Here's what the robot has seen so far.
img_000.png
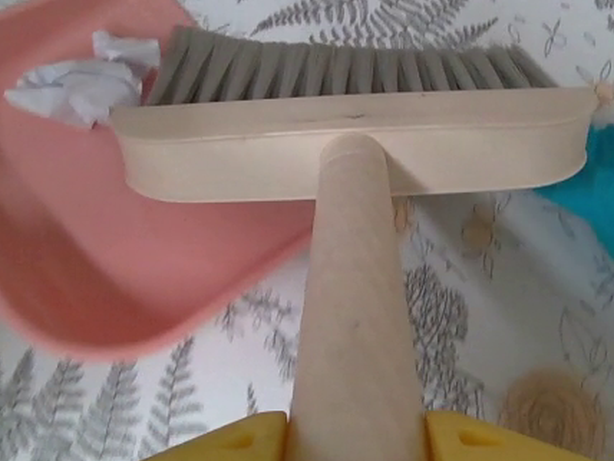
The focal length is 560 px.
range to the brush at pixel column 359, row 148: 16.3 centimeters.
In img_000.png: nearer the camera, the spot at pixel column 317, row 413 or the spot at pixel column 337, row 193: The spot at pixel column 317, row 413.
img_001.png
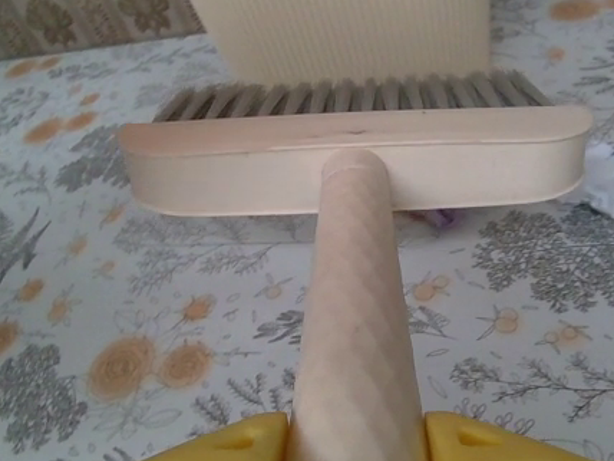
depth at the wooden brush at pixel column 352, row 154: 16.5 centimeters.
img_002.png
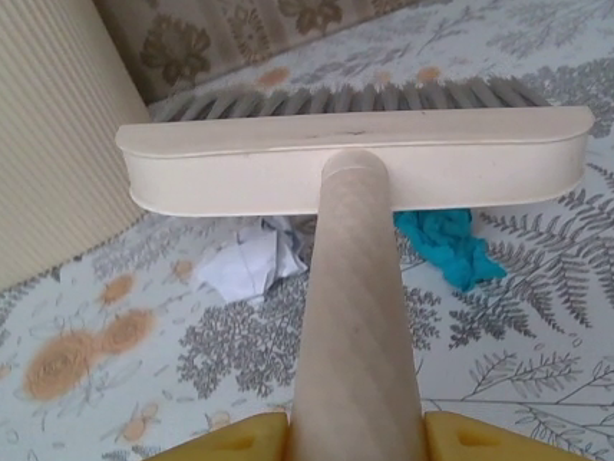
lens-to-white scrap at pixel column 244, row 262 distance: 30.3 centimeters.
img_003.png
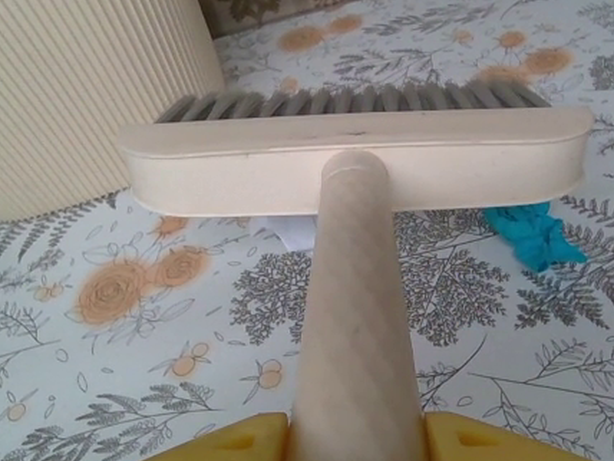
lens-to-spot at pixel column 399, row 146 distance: 16.6 centimeters.
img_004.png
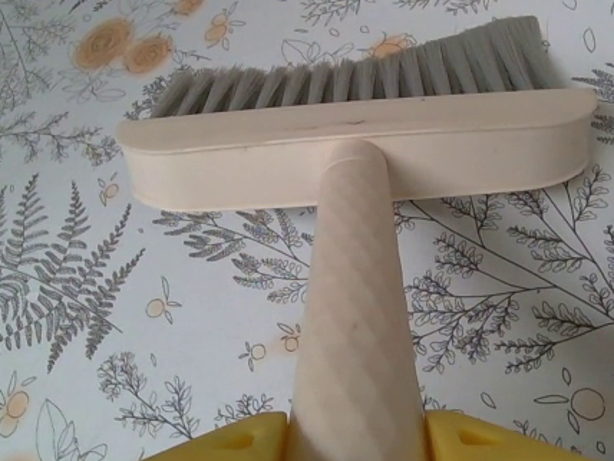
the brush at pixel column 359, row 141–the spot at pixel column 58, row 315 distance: 15.9 centimeters.
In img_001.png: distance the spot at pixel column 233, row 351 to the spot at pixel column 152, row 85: 34.5 centimeters.
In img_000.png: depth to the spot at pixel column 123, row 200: 21.6 centimeters.
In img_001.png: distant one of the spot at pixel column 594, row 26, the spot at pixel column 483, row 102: The spot at pixel column 594, row 26.
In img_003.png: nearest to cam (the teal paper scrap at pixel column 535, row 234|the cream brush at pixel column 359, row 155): The cream brush.
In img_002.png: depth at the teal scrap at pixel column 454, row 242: 28.7 centimeters.
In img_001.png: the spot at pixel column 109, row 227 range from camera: 42.8 centimeters.
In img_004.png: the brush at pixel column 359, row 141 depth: 16.6 centimeters.
